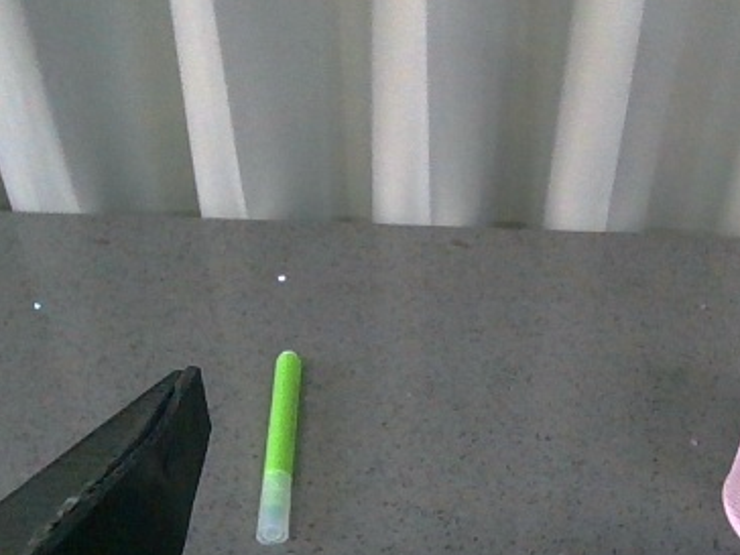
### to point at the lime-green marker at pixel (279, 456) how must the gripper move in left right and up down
Left by 4.1 in, down by 10.1 in

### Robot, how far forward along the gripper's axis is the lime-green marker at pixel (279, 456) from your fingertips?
About 9.6 in

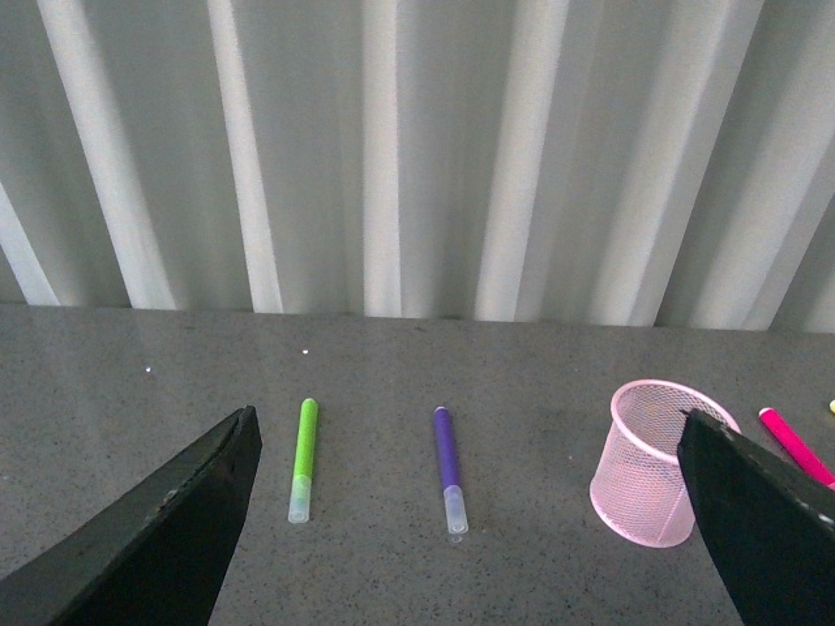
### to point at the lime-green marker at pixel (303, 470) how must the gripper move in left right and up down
Left by 4.1 in, down by 10.2 in

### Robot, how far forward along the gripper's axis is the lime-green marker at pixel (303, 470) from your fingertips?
About 9.4 in

